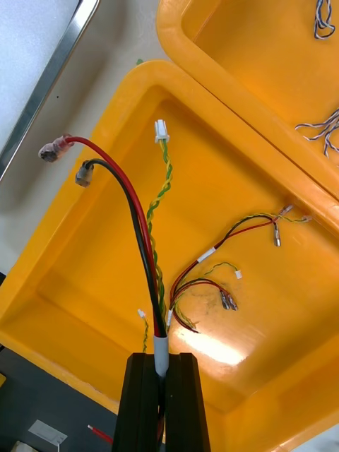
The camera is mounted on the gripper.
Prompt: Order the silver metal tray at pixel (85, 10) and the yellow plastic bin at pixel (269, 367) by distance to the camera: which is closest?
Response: the silver metal tray

